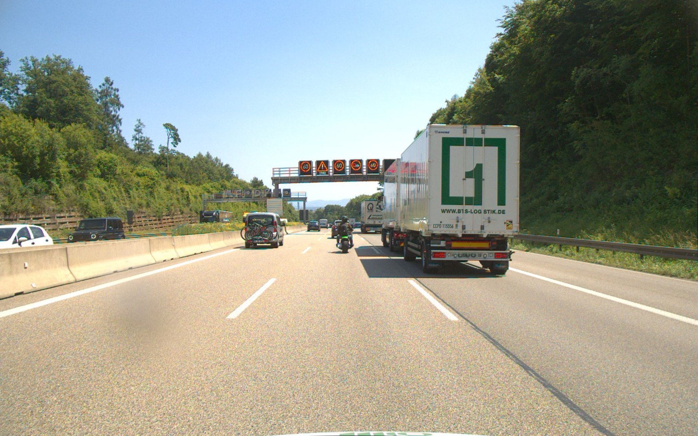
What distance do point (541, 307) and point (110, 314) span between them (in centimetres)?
713

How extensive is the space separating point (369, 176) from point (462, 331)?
2340 inches

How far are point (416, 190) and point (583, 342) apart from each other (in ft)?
38.5

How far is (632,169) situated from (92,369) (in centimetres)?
3552

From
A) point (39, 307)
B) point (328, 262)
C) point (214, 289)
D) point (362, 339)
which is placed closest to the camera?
point (362, 339)

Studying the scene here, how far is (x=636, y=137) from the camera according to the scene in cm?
3642

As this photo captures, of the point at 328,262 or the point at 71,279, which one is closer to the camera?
the point at 71,279

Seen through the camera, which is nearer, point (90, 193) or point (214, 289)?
point (214, 289)

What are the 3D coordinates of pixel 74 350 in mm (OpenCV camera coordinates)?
(-3190, 1473, 6678)

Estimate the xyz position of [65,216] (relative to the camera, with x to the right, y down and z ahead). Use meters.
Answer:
(-31.19, 0.21, 63.20)

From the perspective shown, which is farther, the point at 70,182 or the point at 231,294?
the point at 70,182

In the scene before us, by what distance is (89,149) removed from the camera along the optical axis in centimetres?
6851

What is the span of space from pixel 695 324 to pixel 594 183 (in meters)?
34.2

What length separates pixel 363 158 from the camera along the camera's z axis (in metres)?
66.5

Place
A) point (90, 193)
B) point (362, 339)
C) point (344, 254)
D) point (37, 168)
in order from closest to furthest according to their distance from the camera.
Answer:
point (362, 339)
point (344, 254)
point (37, 168)
point (90, 193)

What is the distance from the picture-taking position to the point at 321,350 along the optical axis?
685 centimetres

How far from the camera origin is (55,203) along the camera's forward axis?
201 feet

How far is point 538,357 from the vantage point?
6486 mm

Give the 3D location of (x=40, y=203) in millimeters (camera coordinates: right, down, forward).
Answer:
(-30836, -1026, 57546)

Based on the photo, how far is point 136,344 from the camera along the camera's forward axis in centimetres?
695

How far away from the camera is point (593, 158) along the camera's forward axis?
42.2 metres

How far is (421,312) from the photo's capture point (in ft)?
31.2

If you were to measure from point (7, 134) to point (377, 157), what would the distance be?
3686 cm
